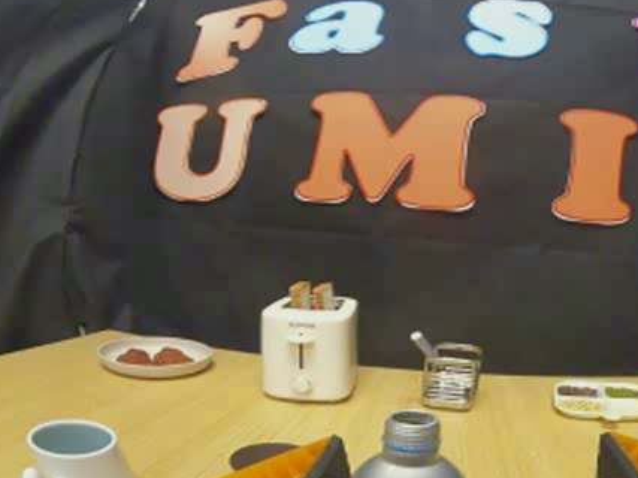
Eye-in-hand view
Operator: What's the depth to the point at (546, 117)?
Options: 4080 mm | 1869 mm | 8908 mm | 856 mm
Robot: 856 mm
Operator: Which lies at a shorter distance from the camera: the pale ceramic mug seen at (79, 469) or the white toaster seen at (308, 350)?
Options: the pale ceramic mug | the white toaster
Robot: the pale ceramic mug
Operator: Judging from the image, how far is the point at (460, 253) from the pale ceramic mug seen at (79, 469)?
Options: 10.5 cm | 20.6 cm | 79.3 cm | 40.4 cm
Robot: 79.3 cm
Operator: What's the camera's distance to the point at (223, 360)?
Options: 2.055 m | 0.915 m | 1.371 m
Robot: 0.915 m
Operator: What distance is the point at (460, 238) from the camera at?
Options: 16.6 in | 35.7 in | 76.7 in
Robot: 35.7 in
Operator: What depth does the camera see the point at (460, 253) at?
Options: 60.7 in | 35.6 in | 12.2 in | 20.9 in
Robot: 35.6 in
